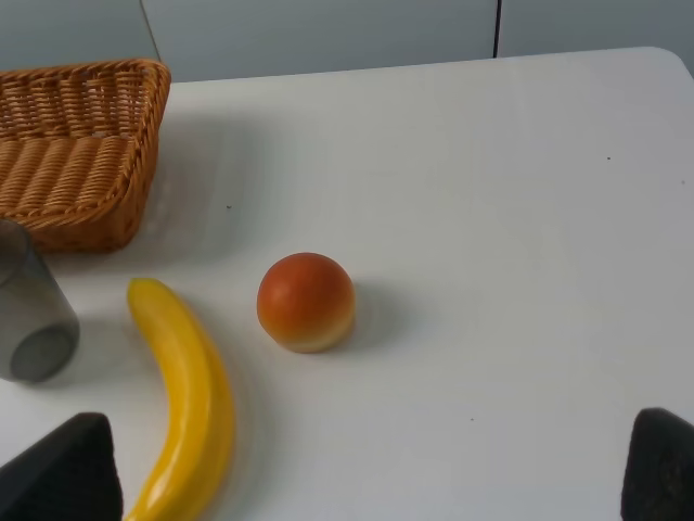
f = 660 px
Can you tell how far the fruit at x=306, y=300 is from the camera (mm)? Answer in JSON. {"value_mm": 413}
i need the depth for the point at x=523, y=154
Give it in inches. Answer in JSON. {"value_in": 22}
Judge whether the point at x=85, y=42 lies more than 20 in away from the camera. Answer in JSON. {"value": true}
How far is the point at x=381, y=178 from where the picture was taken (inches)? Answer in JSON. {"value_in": 22}
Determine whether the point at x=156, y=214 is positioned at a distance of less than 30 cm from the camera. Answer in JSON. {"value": false}
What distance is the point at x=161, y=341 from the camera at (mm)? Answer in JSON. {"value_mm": 425}
